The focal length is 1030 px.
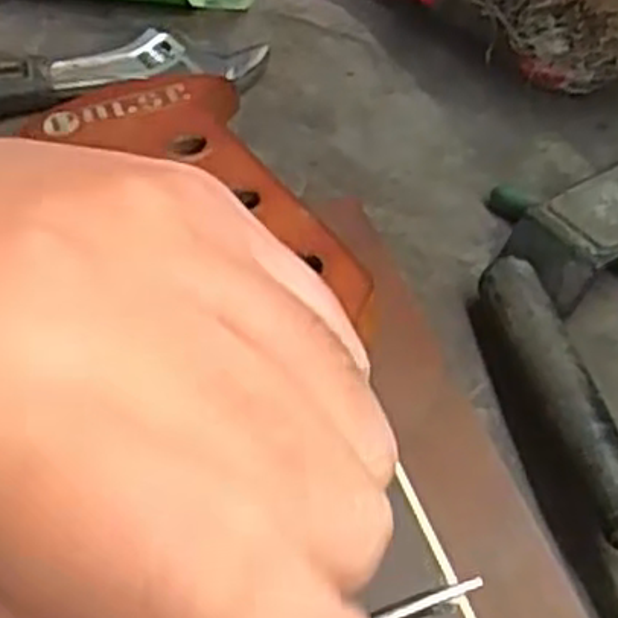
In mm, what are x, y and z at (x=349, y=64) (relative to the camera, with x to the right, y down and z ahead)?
(19, -113, 473)

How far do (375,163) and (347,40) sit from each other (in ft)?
0.28

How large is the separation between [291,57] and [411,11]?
62mm

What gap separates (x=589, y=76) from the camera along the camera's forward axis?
1.408ft

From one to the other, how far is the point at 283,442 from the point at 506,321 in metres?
0.23

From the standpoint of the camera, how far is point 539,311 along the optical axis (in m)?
0.35

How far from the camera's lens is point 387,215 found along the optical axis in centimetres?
41.5

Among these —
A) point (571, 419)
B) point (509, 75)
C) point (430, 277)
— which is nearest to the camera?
point (571, 419)

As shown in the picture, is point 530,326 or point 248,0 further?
point 248,0

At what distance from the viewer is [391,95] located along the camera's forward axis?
0.46m

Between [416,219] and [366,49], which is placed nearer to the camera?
[416,219]

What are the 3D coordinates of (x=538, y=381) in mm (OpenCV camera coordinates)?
(75, 24, 337)

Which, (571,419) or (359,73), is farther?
(359,73)

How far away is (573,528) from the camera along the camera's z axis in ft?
1.07

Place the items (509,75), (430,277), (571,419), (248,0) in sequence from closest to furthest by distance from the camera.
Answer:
1. (571,419)
2. (430,277)
3. (509,75)
4. (248,0)

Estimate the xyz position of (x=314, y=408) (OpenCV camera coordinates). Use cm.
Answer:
(0.1, 1.5, 15.4)

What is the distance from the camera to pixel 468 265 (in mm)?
400

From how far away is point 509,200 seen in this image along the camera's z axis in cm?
40.8

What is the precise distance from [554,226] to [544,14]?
0.10 metres

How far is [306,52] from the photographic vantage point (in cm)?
47.9

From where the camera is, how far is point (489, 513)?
1.031 ft

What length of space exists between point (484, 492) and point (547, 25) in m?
0.20

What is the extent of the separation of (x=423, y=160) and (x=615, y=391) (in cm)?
13.0
